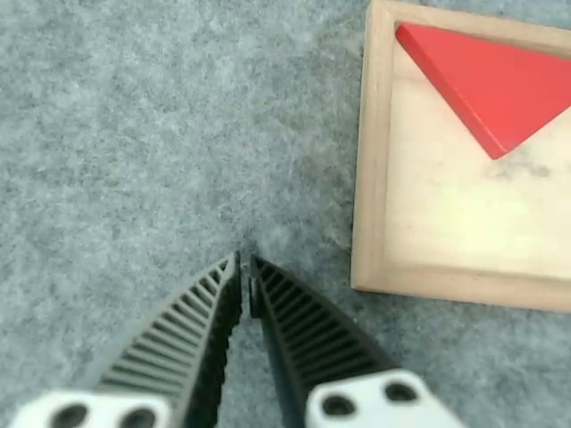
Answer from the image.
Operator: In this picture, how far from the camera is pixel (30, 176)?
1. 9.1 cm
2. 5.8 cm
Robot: 1
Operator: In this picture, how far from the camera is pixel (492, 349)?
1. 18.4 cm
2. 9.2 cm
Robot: 2
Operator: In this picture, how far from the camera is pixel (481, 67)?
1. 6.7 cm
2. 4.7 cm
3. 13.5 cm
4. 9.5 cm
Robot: 4
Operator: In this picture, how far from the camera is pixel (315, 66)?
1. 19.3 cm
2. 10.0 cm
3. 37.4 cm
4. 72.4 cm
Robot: 2
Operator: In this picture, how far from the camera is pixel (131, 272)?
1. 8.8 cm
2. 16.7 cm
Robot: 1
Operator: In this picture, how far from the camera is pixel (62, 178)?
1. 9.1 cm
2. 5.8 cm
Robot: 1
